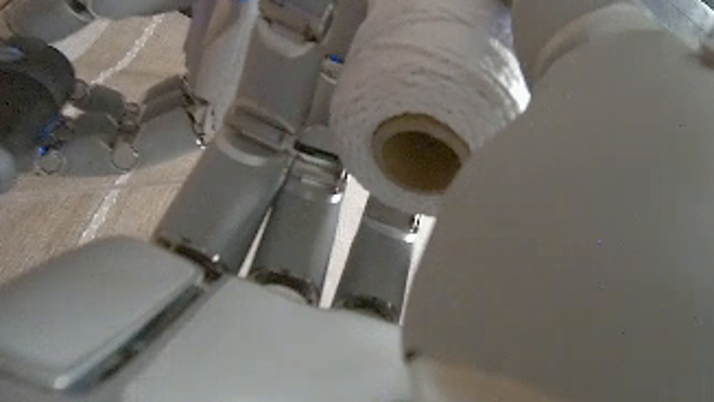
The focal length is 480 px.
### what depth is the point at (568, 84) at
0.067 metres

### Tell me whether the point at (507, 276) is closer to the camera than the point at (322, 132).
yes

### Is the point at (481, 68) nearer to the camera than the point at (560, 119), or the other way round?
the point at (560, 119)

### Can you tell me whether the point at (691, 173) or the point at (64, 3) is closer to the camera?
the point at (691, 173)

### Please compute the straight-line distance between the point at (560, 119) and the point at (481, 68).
0.040 metres

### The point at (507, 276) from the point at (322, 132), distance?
0.076 metres

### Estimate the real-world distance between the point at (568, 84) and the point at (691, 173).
0.022 metres

